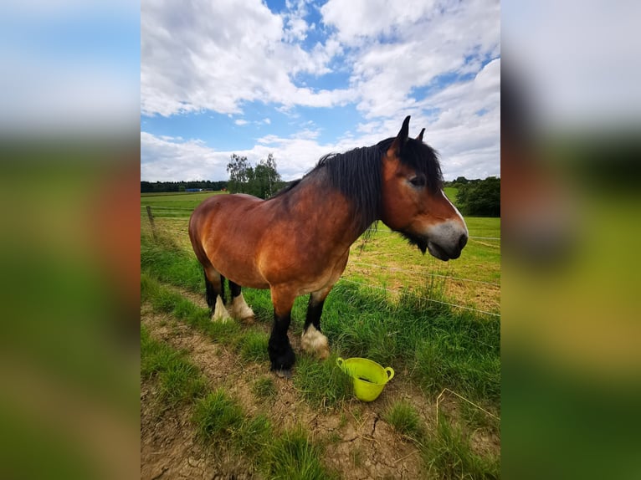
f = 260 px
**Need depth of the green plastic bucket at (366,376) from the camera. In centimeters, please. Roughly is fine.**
184 centimeters.

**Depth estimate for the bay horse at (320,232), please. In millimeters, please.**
1669 millimeters.

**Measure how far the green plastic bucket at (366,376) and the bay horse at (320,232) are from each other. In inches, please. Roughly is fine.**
43 inches.

